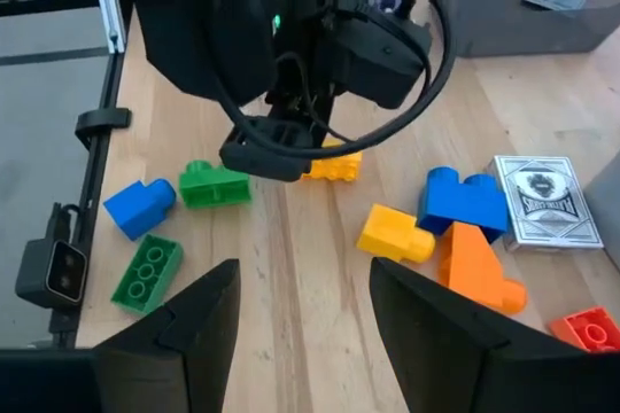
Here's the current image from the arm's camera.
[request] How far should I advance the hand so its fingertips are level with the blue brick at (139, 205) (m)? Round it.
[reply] Roughly 0.21 m.
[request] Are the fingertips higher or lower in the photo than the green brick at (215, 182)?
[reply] In the photo, the fingertips appear lower than the green brick at (215, 182).
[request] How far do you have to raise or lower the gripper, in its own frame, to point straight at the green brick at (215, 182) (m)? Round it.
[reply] It's 0.04 m down in the gripper's frame.
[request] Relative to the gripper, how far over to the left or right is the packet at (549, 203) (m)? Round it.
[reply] About 0.23 m to the right.
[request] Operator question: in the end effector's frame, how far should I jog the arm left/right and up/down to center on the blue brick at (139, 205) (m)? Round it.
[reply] It's 0.12 m to the left and 0.06 m down.
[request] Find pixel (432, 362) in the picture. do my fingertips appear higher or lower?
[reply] The fingertips are higher in the picture.
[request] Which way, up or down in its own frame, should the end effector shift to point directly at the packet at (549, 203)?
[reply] In the end effector's frame, the vertical direction toward the packet at (549, 203) is down.
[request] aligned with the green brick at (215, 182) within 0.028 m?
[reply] nope
